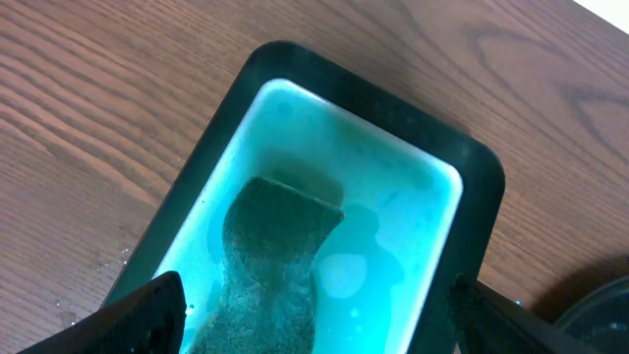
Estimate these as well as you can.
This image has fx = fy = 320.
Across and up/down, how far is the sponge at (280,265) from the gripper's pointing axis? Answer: 2.0 cm left / 5.4 cm down
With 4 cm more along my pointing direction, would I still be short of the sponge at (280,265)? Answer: yes
